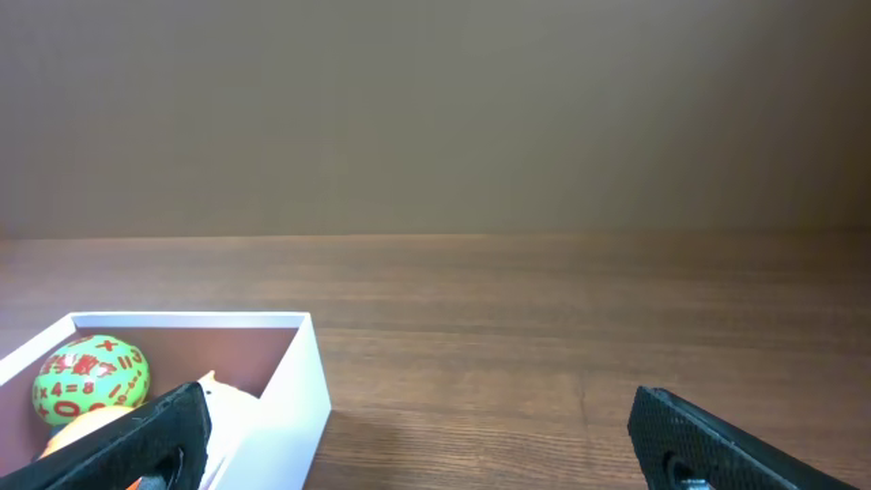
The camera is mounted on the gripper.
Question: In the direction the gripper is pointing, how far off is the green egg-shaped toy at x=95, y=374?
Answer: around 15.0 cm

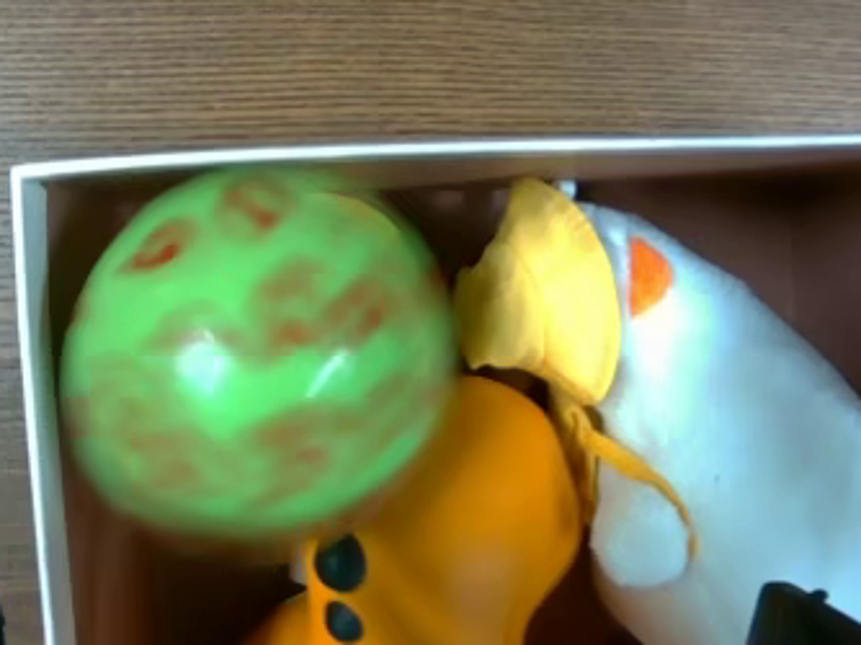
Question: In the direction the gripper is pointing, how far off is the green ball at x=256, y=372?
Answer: around 4.8 cm

